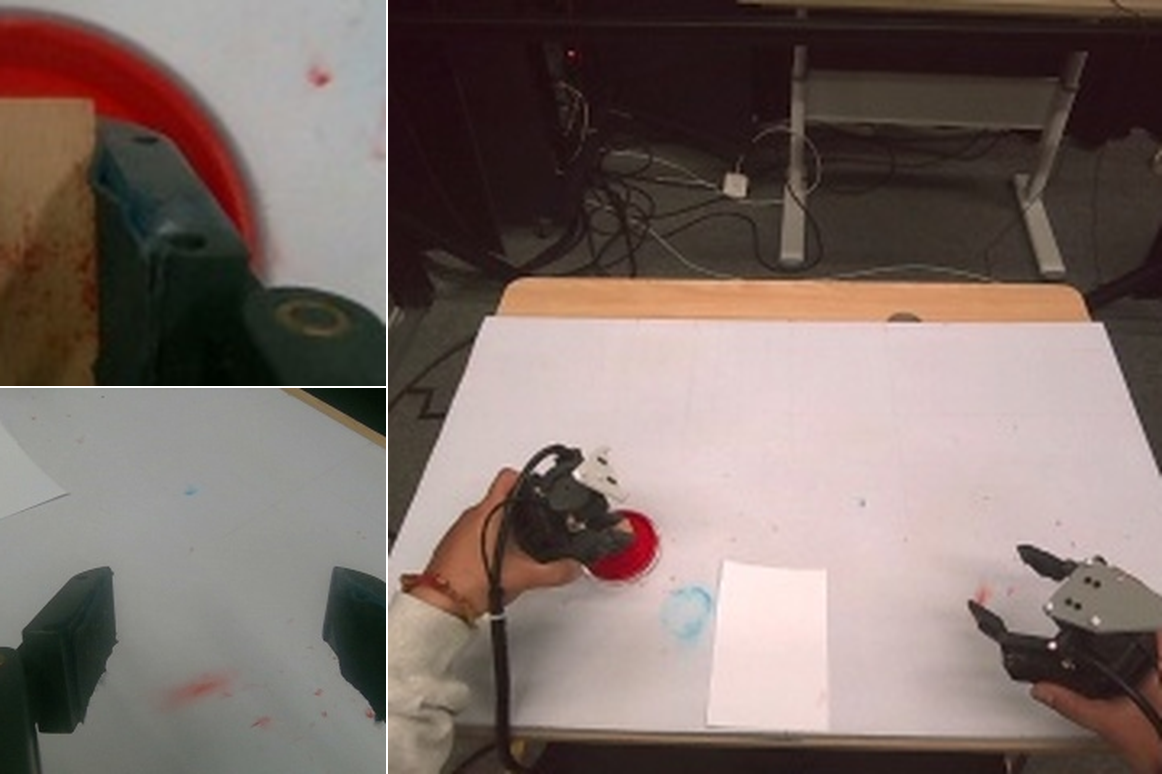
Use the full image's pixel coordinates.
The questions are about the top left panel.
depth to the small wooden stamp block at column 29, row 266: 4.0 inches
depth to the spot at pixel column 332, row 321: 3.3 inches
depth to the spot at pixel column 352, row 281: 5.7 inches
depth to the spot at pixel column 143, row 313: 3.4 inches
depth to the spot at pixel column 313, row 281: 5.6 inches
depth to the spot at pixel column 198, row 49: 5.7 inches
